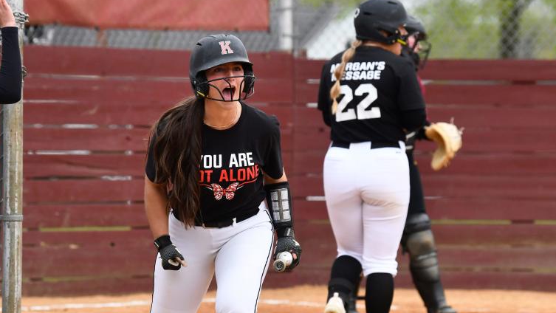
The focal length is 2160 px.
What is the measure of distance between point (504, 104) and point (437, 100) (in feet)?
2.21

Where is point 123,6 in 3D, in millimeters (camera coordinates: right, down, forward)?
(-1383, -1347, 19354)

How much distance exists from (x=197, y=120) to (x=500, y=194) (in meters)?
12.5

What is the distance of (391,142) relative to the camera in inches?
506

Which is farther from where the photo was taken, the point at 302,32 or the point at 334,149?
the point at 302,32

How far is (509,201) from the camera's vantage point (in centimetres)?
2133

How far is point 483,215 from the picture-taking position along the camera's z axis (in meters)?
21.2

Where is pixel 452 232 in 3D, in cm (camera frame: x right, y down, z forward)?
(171, 74, 2130)

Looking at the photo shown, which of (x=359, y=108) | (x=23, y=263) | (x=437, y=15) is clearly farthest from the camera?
(x=437, y=15)

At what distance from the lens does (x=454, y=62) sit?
21.1 metres

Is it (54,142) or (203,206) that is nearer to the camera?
(203,206)

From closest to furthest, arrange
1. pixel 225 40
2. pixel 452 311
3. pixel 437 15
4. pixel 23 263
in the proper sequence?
pixel 225 40 → pixel 452 311 → pixel 23 263 → pixel 437 15

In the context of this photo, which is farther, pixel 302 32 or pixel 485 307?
pixel 302 32

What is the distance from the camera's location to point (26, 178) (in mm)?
19583

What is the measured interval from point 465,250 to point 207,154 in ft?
40.9

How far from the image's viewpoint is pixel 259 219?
944 cm

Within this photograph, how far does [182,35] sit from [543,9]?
200 inches

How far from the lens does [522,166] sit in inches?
840

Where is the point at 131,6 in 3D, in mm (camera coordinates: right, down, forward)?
(-1311, -1348, 19372)

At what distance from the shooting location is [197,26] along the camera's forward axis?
19635mm

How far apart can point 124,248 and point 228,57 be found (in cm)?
1152

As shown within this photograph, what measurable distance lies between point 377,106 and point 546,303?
723 centimetres

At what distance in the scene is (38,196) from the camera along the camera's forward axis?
64.6 ft
